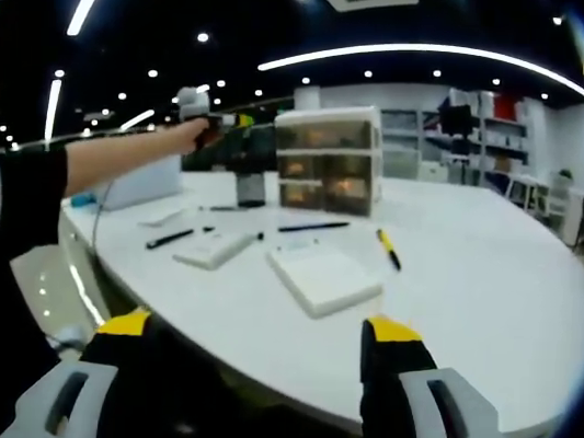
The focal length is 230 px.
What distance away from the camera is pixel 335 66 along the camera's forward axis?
429.1 cm

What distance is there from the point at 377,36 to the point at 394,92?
1.920 meters

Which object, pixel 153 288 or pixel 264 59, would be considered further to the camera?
pixel 264 59

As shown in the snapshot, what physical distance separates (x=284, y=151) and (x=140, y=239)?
0.368 m

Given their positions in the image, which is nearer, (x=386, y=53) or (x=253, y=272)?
(x=253, y=272)

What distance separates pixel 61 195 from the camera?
0.240 m

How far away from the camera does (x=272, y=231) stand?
0.433m

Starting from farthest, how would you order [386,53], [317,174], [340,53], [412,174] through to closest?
[386,53] → [340,53] → [412,174] → [317,174]

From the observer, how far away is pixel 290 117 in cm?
48.6

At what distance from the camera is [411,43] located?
260.8 cm

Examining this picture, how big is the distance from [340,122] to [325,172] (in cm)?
11.2

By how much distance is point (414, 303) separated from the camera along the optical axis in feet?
0.686

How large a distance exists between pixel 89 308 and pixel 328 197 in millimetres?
1799

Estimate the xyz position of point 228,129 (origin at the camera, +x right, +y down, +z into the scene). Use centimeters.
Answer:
(-15.0, -21.6, 51.8)

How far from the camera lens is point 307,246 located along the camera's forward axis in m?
0.321

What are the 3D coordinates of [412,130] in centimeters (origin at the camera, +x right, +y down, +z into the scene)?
(264.2, -183.4, 426.1)

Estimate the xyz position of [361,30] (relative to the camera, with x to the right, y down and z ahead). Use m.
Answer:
(1.180, -2.842, 2.573)

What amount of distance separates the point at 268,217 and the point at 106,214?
0.566m

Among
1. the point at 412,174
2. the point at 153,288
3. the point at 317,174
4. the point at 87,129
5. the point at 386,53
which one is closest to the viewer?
the point at 153,288

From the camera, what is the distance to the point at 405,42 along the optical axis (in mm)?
2644

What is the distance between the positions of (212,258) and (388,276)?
0.756ft

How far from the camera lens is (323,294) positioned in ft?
0.711

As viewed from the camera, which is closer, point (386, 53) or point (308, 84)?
point (386, 53)
